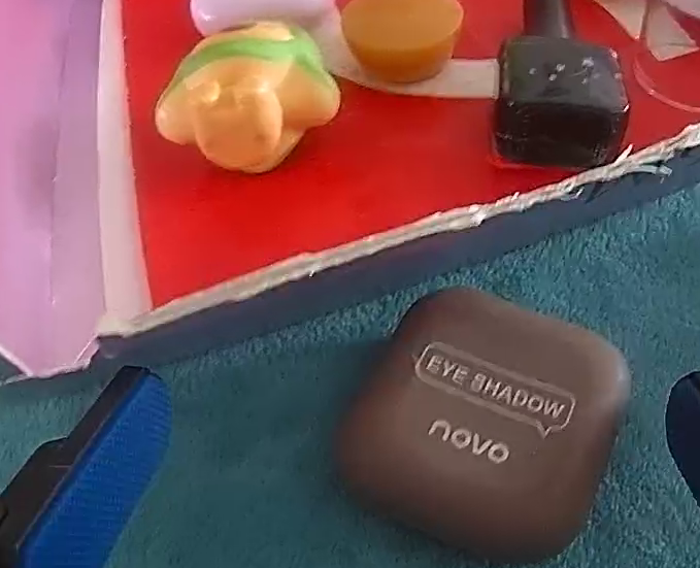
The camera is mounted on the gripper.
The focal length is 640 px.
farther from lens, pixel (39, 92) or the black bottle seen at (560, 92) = Pixel (39, 92)
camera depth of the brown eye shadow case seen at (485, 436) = 10.8 centimetres
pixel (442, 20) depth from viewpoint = 17.6 centimetres
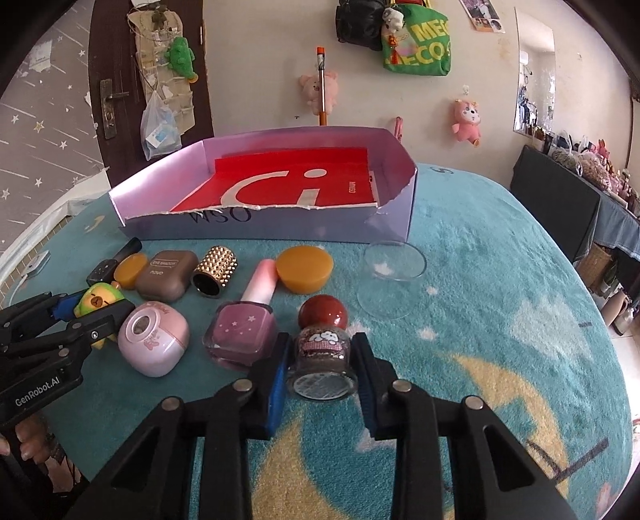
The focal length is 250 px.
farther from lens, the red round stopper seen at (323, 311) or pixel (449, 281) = Pixel (449, 281)
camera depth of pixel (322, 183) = 30.0 centimetres
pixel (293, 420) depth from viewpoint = 10.0 centimetres
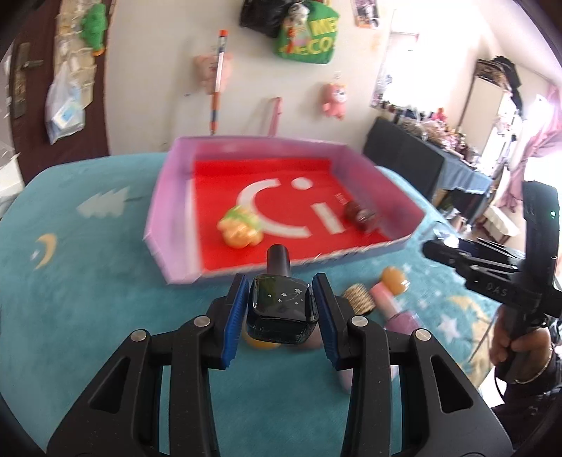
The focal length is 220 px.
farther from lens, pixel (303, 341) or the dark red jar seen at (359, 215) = The dark red jar seen at (359, 215)
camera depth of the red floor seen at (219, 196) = 29.7 centimetres
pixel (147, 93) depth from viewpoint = 88.5 centimetres
